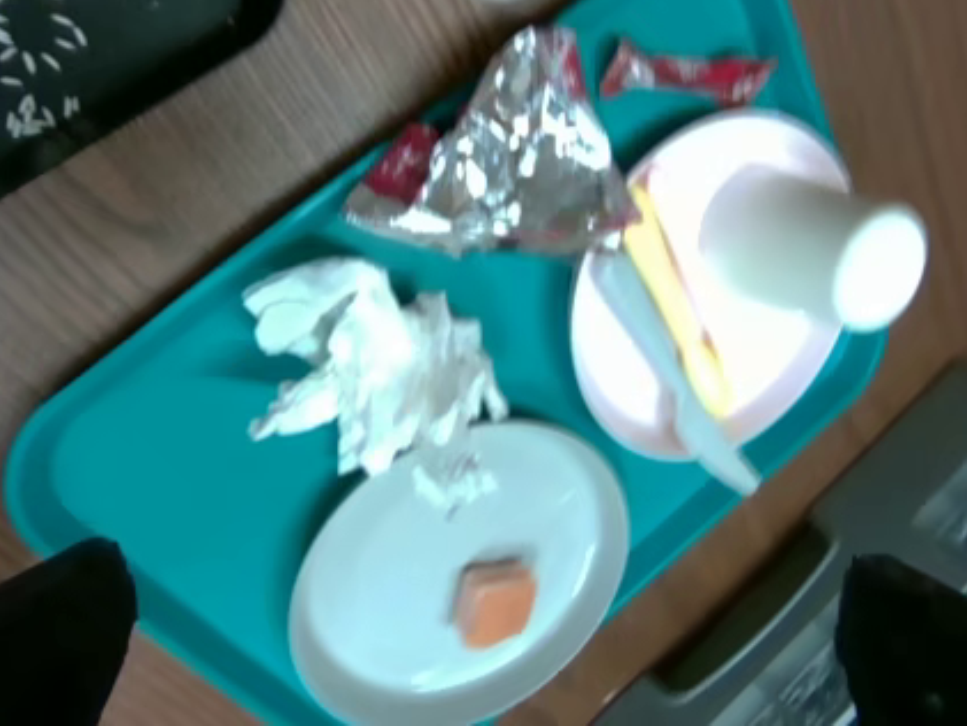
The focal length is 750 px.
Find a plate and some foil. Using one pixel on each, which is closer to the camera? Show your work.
Plate: at (389, 669), depth ≈ 39.9 cm
Foil: at (517, 187), depth ≈ 30.8 cm
Depths: 30.8 < 39.9
Closer: foil
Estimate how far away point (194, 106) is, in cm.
28.4
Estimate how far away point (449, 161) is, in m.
0.287
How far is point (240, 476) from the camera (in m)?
0.335
